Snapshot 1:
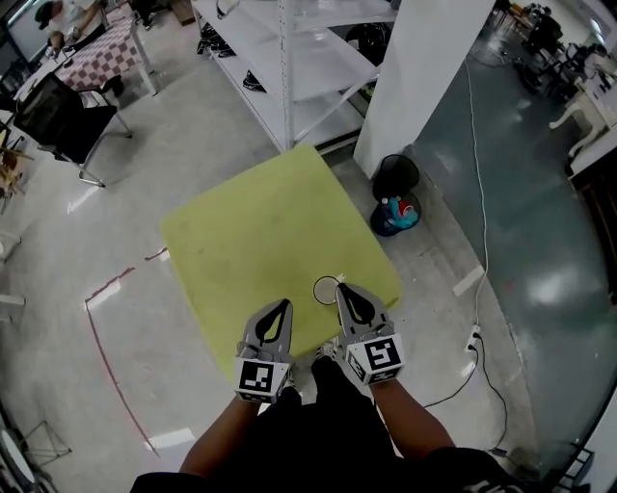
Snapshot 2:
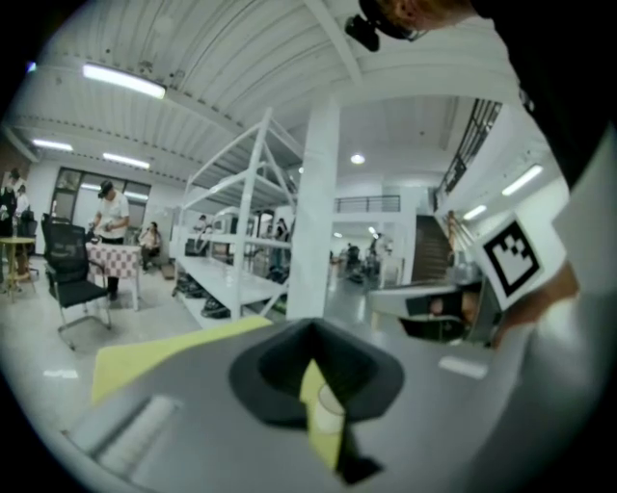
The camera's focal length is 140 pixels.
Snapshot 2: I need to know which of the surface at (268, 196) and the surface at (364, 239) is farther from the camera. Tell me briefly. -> The surface at (364, 239) is the more distant one.
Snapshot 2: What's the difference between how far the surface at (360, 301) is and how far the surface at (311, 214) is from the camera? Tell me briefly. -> Looks like 3.5 ft.
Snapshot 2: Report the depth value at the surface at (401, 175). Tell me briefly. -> 18.0 ft.
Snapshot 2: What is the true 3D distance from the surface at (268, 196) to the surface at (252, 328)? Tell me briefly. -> Somewhere around 3.5 ft.
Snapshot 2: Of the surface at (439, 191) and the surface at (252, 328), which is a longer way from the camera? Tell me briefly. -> My answer is the surface at (439, 191).
